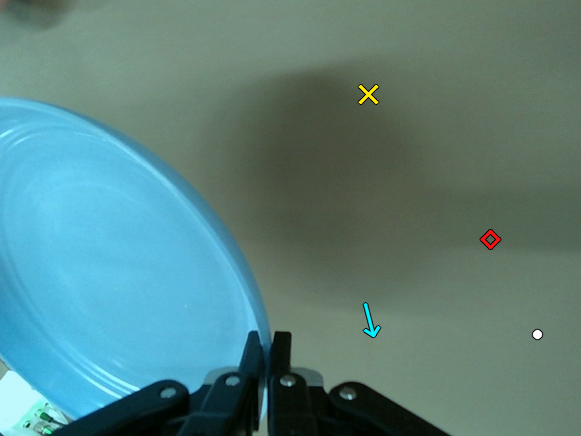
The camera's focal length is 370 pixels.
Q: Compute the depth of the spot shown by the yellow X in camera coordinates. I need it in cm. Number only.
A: 23.1
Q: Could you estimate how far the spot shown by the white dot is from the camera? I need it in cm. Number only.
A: 26.7
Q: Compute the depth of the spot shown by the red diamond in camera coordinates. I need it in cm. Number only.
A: 24.4
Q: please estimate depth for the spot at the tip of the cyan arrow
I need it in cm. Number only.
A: 34.0
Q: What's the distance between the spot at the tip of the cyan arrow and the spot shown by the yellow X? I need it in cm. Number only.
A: 21.9
